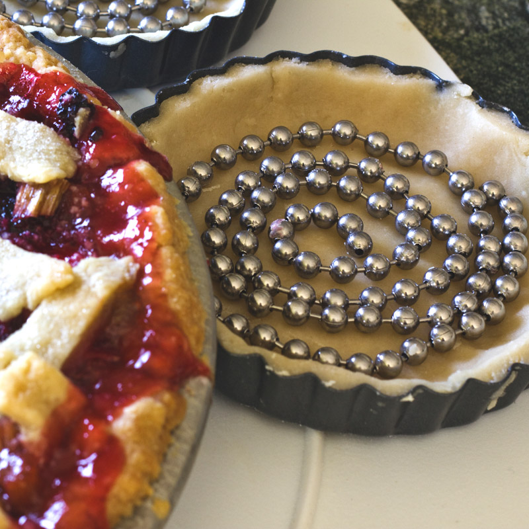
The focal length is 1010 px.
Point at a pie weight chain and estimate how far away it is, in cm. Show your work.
Location: (358, 244)
Opposite edges: (186, 200), (517, 282)
Size in pixels = √((517 - 186)² + (282 - 200)²) = 341 px
True size ≈ 8.8 cm
Distance = focal length × true size / size in pixels = 1010 × 8.8 / 341 = 26.1 cm
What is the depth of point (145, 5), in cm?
31.2
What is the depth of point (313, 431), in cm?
24.0
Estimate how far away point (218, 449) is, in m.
0.238
